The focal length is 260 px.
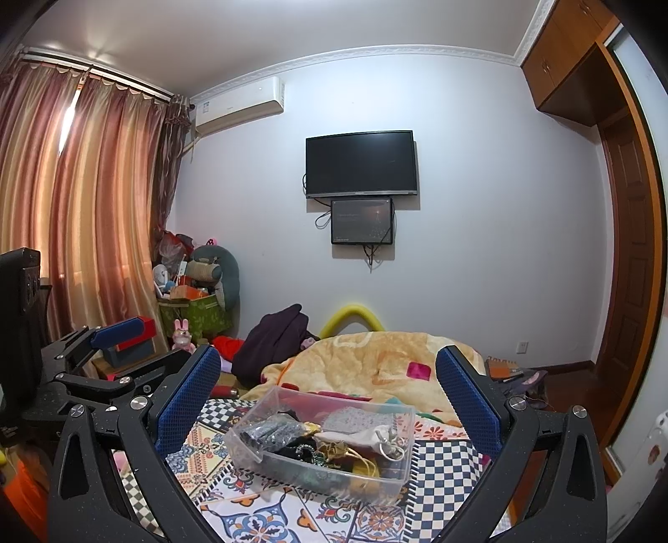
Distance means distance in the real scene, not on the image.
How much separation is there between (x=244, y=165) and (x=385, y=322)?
1599 millimetres

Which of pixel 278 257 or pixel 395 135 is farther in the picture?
pixel 278 257

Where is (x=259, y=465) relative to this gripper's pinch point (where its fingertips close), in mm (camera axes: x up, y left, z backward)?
(-236, 99, -161)

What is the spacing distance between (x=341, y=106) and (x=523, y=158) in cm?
136.1

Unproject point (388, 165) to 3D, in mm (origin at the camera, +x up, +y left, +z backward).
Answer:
(703, -388, -1494)

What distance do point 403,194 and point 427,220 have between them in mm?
231

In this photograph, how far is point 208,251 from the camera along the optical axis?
1.907 m

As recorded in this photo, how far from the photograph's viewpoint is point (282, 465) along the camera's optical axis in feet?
0.890

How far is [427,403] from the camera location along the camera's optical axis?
2.054 ft

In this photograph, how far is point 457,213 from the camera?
58.10 inches

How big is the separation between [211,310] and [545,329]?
247.7 centimetres

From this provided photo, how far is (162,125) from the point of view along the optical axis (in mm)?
1698

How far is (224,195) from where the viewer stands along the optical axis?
1927mm

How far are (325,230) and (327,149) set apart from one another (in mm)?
557

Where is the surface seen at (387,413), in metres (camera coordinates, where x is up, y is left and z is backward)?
(-0.227, -0.101, -0.379)

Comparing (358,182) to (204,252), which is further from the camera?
(204,252)

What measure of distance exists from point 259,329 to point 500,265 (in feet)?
4.989

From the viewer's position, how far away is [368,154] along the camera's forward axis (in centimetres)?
151.7

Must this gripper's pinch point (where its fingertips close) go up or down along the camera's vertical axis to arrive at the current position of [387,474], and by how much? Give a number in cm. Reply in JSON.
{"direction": "down", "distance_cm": 25.0}

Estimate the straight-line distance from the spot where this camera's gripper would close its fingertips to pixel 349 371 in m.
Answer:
0.801

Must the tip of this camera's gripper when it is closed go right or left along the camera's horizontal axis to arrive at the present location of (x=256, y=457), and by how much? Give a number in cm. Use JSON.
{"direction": "left", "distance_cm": 9.1}

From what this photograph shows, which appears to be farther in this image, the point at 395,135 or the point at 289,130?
the point at 289,130

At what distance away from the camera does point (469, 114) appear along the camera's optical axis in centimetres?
133.1

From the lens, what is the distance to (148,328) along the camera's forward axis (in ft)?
3.494

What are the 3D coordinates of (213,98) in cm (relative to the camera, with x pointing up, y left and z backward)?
(157.5, 100.0, -171.3)
